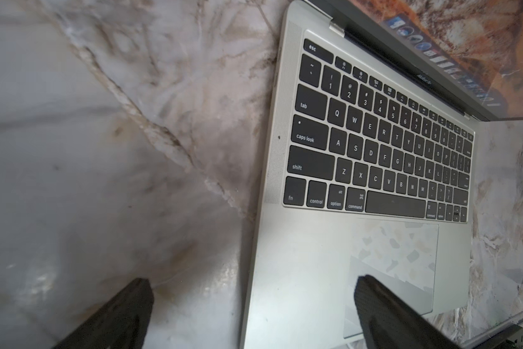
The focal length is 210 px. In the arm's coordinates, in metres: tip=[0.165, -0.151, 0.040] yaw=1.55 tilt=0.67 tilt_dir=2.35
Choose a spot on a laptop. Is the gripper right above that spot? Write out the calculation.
Laptop: at (315, 249)
Where the gripper would land: (230, 262)
Gap right in the picture ≈ 0.059 m
Gap up in the picture ≈ -0.002 m
Picture right, in the arm's axes = (cos(yaw), sin(yaw)) = (cos(1.55), sin(1.55)) = (0.021, 1.000)
Picture up, in the arm's axes = (-sin(yaw), cos(yaw)) = (-1.000, 0.021)
Move = gap right · picture right + gap up · picture up = 0.059 · (0.021, 1.000) + (-0.002) · (-1.000, 0.021) = (0.003, 0.059) m
Goal = tip + move = (0.165, -0.151) + (0.003, 0.059) = (0.168, -0.092) m
Length of the move = √(0.003² + 0.059²) = 0.059 m
Lined up (within 0.02 m)? 0.059 ≥ 0.02, so no
